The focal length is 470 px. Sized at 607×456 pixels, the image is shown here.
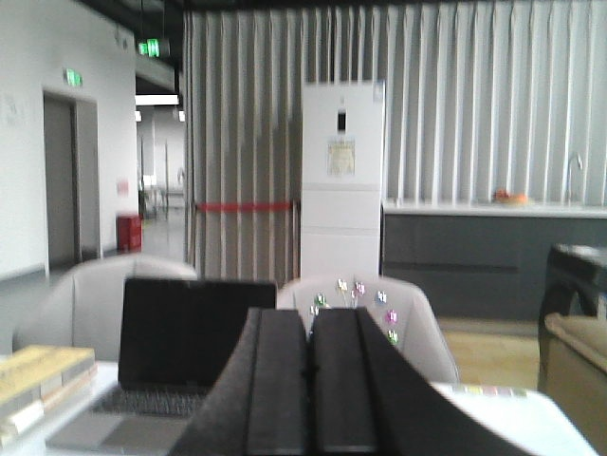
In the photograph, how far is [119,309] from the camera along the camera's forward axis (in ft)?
4.263

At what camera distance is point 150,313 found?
2.931ft

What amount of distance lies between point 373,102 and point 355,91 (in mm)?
149

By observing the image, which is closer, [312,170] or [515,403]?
[515,403]

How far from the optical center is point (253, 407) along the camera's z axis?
0.257 feet

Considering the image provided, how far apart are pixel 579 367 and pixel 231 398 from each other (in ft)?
5.450

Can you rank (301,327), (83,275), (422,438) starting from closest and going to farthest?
(422,438)
(301,327)
(83,275)

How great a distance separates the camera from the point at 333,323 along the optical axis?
0.109m

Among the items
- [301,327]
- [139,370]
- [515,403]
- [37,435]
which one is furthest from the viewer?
[139,370]

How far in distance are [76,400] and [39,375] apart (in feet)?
0.302

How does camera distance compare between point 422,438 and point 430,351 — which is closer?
point 422,438

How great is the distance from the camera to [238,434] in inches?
2.83

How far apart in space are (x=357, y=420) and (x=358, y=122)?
3.358m

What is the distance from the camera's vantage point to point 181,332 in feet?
2.899

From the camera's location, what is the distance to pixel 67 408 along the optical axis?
815 millimetres

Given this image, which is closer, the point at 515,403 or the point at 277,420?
the point at 277,420

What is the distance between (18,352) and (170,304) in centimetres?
30.0

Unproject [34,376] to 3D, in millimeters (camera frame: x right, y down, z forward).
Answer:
(-441, 264, 781)

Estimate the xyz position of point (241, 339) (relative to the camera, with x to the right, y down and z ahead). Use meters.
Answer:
(-0.013, 0.026, 0.100)

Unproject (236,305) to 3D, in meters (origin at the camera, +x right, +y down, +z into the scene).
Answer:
(-0.119, 0.164, 0.870)

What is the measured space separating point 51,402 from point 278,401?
86.6 cm

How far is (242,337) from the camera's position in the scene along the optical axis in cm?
10.1

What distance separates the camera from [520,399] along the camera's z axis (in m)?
0.843
